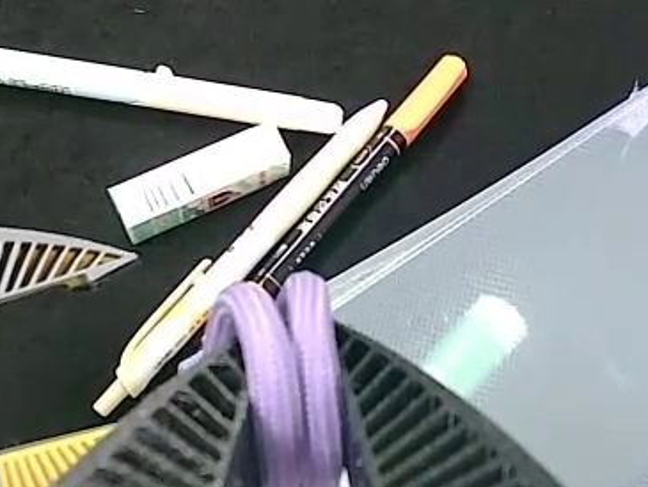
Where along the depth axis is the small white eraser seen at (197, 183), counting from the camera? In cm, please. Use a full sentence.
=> The small white eraser seen at (197, 183) lies at roughly 26.9 cm from the camera.
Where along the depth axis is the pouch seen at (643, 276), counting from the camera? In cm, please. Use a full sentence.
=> The pouch seen at (643, 276) lies at roughly 28.6 cm from the camera.
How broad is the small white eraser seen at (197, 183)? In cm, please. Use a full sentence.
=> To grasp the small white eraser seen at (197, 183), the gripper must open about 2.0 cm.
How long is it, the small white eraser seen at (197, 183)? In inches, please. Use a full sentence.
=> The maximum extent of the small white eraser seen at (197, 183) is roughly 2.4 in.
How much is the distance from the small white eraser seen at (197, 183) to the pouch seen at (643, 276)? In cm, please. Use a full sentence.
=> The Euclidean distance from the small white eraser seen at (197, 183) to the pouch seen at (643, 276) measures 15.9 cm.
